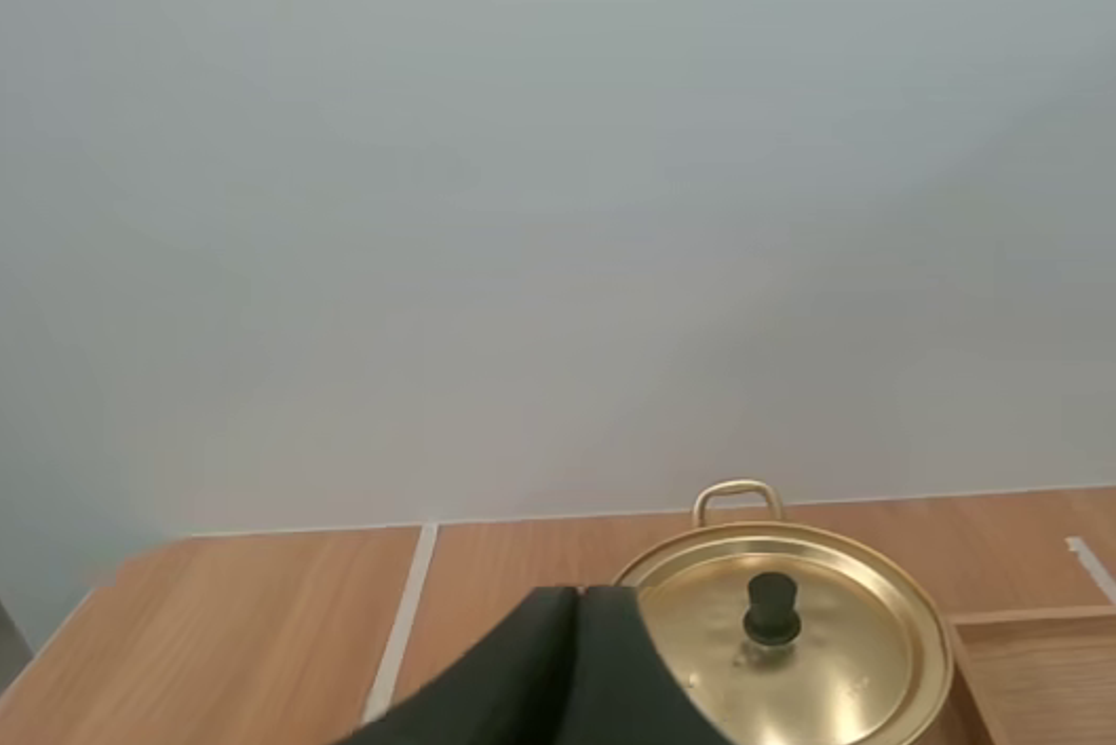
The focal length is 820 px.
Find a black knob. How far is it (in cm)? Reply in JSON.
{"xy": [771, 623], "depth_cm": 38.4}
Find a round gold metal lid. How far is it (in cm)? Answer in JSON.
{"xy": [840, 697], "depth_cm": 36.1}
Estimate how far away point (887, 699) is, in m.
0.36
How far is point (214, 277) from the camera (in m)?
0.51
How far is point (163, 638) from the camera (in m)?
0.51
